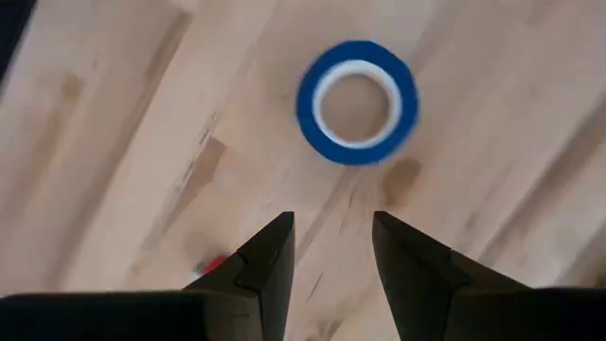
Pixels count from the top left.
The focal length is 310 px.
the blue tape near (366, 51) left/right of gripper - right
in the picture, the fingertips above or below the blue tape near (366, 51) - below
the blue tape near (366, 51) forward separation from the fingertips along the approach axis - 8 centimeters
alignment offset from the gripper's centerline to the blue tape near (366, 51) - right by 2 centimeters; up by 6 centimeters
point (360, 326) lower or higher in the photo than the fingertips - lower
